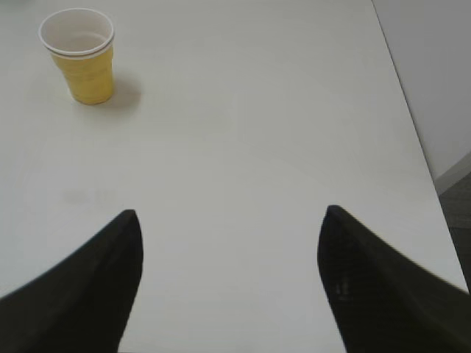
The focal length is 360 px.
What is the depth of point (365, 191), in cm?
41.7
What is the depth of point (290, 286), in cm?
35.0
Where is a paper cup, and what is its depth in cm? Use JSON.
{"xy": [78, 55], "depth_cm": 34.6}
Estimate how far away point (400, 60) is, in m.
0.526
